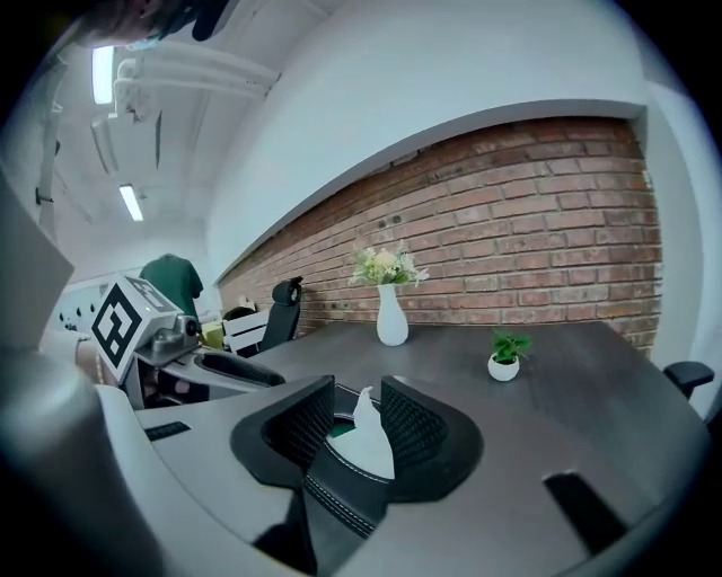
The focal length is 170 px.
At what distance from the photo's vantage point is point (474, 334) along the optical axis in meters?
0.48

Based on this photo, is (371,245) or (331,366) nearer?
(331,366)

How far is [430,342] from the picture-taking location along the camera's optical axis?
0.51 meters

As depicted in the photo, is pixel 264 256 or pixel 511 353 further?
pixel 264 256

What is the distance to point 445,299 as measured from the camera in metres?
0.60

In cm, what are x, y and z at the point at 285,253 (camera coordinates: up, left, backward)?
(29.8, 54.3, -120.9)

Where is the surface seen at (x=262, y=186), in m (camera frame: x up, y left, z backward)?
(0.788, 0.711, -1.049)

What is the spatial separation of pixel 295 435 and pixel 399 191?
2.502 feet

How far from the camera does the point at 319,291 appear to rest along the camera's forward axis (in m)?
1.04

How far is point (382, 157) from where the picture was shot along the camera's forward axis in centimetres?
53.6

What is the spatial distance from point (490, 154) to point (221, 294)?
460.5cm

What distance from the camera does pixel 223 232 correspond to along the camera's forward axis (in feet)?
6.15

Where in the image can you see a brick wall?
[542,225]

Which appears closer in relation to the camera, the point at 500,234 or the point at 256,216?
the point at 500,234

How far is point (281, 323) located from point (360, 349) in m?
0.55

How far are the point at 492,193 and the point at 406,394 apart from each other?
2.182 ft

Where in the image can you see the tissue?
(367, 436)

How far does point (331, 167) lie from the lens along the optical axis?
2.106 feet

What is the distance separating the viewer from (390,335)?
535 mm
